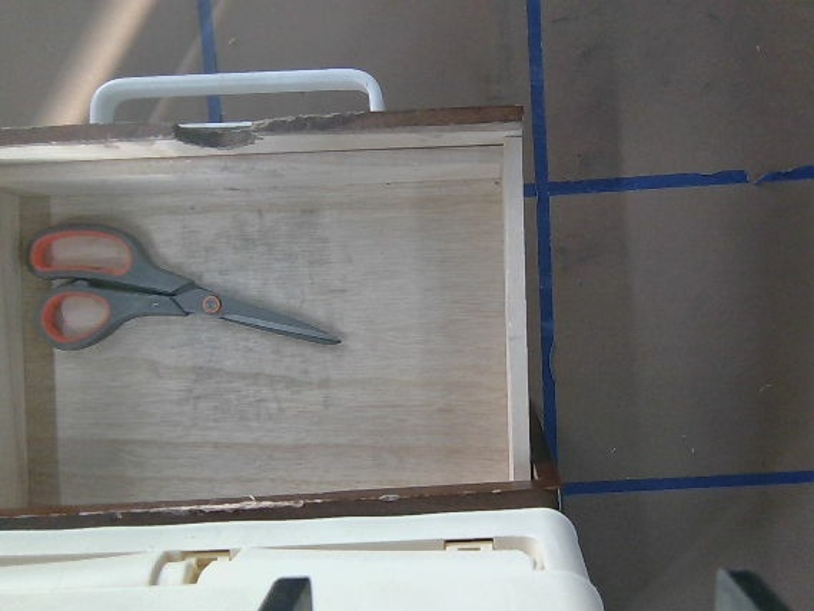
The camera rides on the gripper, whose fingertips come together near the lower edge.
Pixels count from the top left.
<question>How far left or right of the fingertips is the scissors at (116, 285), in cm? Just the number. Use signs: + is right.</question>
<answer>-22.0</answer>
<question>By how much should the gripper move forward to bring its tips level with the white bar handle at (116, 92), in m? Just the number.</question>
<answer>0.219</answer>
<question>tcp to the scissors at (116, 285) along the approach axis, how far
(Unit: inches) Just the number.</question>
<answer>9.6</answer>
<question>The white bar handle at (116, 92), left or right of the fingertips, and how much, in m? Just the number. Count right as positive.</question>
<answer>-0.202</answer>
